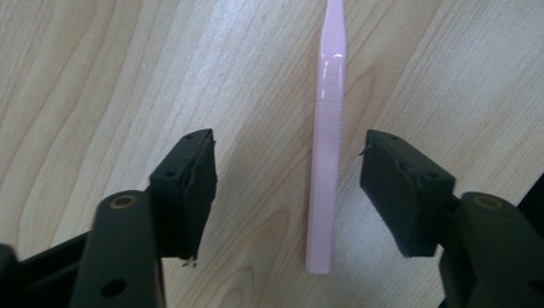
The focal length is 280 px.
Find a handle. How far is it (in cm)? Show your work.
Pixel: (323, 159)
Edge pixels: (313, 136), (340, 138)
Size in pixels = √((340 - 313)² + (138 - 136)²) = 27 px
Physical size ≈ 1.2 cm
Distance = focal length · physical size / size in pixels = 280 · 1.2 / 27 = 12.4 cm
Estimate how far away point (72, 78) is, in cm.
13.2
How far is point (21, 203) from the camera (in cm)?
14.3
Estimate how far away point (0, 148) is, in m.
0.138
